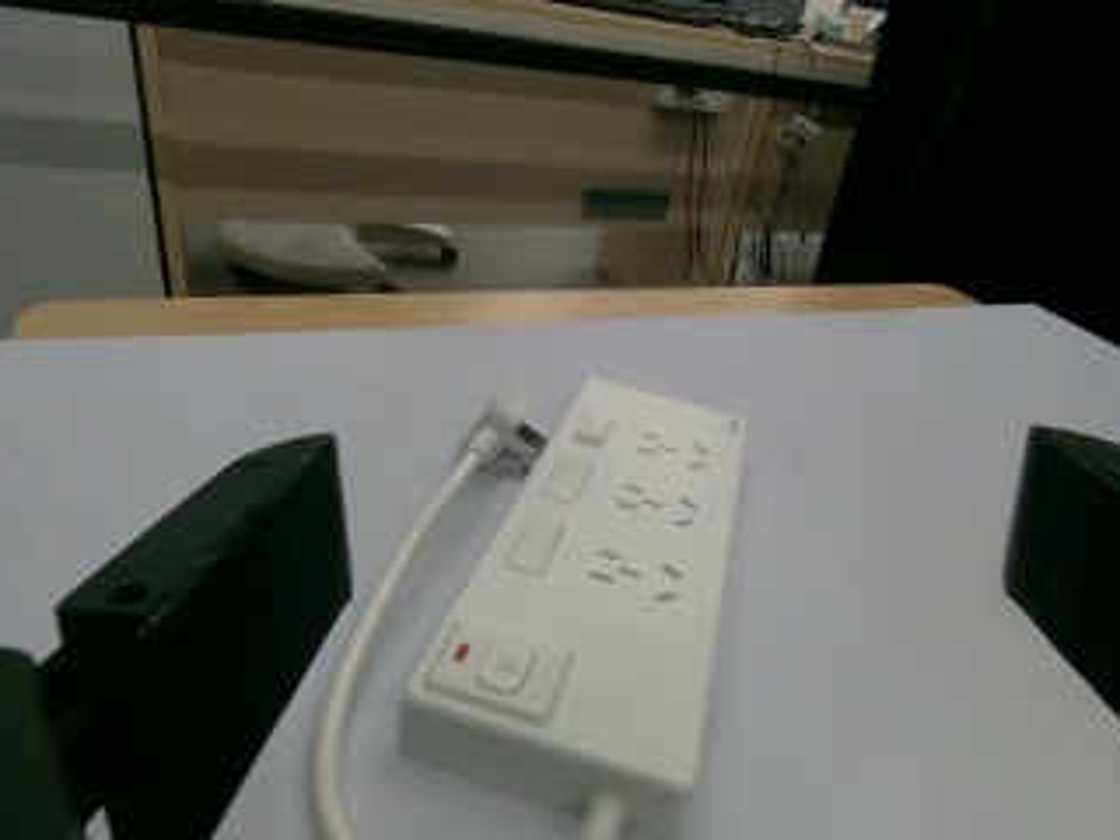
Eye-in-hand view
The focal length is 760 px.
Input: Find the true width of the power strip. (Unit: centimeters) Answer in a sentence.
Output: That'd be about 8 cm.
